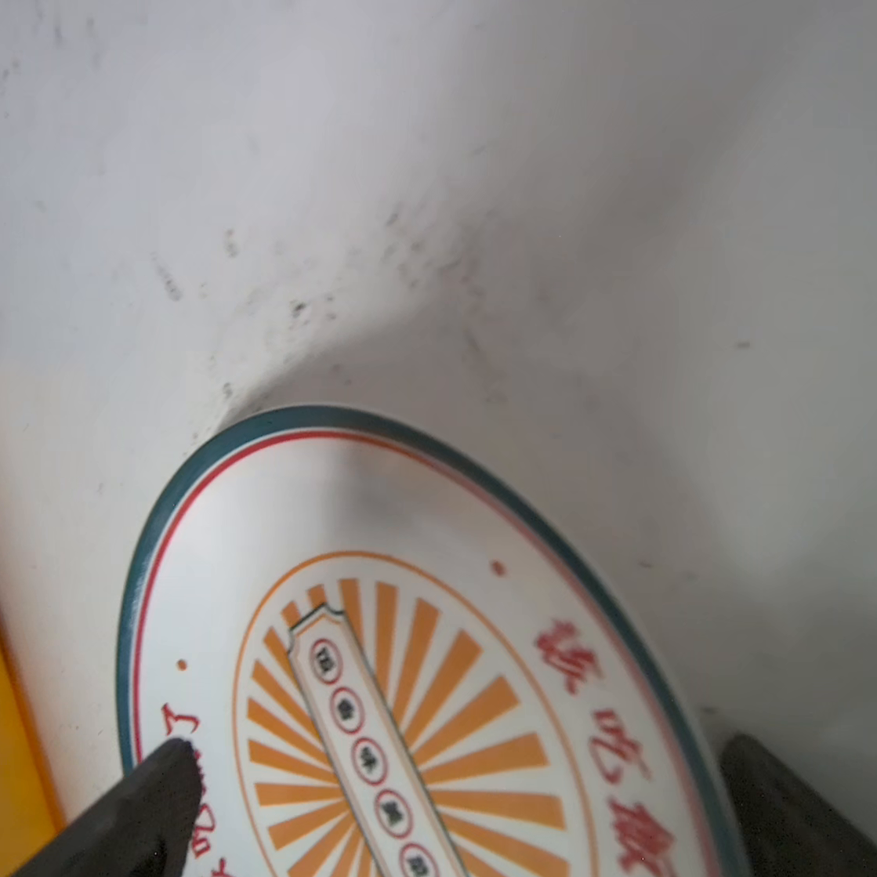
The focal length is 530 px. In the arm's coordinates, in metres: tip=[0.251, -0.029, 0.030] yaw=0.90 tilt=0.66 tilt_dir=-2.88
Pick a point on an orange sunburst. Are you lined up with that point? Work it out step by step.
Orange sunburst: pixel (424, 691)
Spot straight below the gripper: (499, 725)
Gap right in the picture ≈ -0.020 m
Gap up in the picture ≈ 0.001 m
Picture right, in the arm's axes = (cos(yaw), sin(yaw)) = (cos(0.90), sin(0.90)) = (0.622, 0.783)
Picture up, in the arm's axes = (-sin(yaw), cos(yaw)) = (-0.783, 0.622)
Move = gap right × picture right + gap up × picture up = -0.020 × (0.622, 0.783) + 0.001 × (-0.783, 0.622) = (-0.013, -0.015) m
Target = tip + move = (0.251, -0.029) + (-0.013, -0.015) = (0.238, -0.044) m
Distance to move = √((-0.013)² + (-0.015)²) = 0.01985 m
Lined up (within 0.02 m)? 0.01985 < 0.02, so yes
